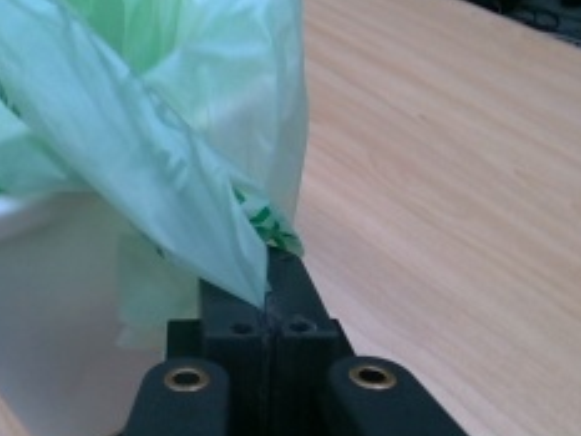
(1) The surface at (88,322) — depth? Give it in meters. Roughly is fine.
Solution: 0.15
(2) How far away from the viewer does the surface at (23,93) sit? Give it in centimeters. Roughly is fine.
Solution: 8
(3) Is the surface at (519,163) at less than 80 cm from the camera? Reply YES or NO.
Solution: YES.
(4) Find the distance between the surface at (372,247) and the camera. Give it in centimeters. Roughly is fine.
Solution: 32
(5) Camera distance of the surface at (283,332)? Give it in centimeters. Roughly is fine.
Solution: 8
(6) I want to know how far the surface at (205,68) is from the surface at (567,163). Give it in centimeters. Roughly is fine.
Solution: 34
